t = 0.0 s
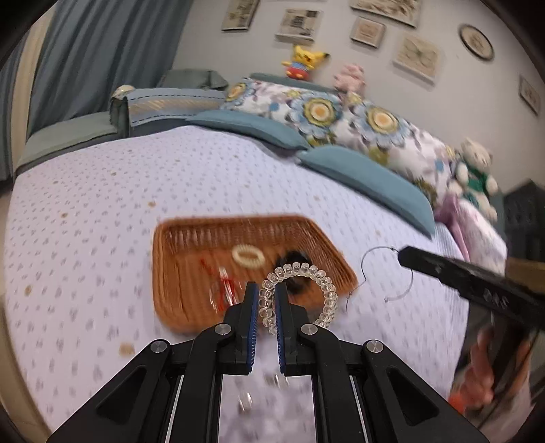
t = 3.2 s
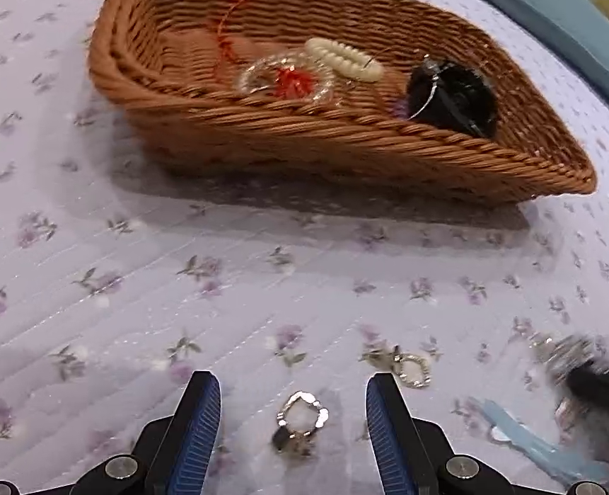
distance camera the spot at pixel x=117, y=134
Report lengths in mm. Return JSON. {"estimate_mm": 188}
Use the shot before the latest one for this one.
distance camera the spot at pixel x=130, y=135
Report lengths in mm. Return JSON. {"estimate_mm": 806}
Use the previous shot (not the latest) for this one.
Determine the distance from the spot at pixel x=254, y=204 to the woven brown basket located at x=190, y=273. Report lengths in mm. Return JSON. {"estimate_mm": 270}
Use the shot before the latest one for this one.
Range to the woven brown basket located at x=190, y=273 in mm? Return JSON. {"estimate_mm": 304}
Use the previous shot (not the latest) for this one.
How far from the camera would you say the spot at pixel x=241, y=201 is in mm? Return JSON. {"estimate_mm": 521}
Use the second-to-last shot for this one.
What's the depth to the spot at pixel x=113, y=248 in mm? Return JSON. {"estimate_mm": 293}
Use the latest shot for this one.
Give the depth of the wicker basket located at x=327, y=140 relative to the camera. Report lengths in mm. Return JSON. {"estimate_mm": 150}
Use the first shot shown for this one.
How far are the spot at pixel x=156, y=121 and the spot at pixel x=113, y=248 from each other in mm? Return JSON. {"estimate_mm": 879}
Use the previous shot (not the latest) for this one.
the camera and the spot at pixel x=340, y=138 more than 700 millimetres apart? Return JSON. {"estimate": true}
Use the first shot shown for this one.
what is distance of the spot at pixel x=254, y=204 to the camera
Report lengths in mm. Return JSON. {"estimate_mm": 524}
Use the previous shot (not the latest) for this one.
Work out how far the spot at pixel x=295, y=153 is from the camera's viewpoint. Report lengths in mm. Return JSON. {"estimate_mm": 904}
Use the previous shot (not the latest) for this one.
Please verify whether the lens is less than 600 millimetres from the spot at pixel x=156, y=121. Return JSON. {"estimate": false}
